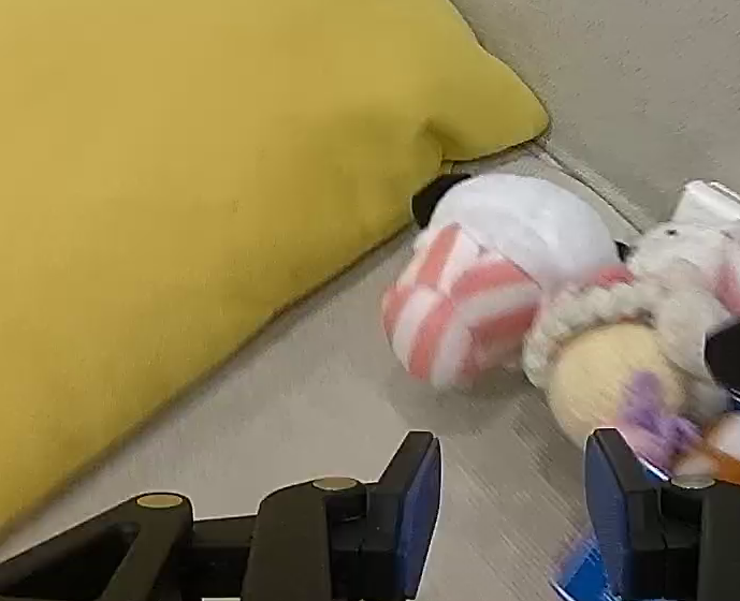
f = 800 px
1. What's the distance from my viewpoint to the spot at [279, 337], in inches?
13.9 inches
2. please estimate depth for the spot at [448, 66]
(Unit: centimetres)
33.7 centimetres
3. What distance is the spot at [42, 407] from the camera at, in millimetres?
280 millimetres
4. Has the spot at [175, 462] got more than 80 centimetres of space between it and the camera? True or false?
false
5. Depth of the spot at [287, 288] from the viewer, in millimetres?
329 millimetres
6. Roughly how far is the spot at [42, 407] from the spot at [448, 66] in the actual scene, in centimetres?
21.8 centimetres
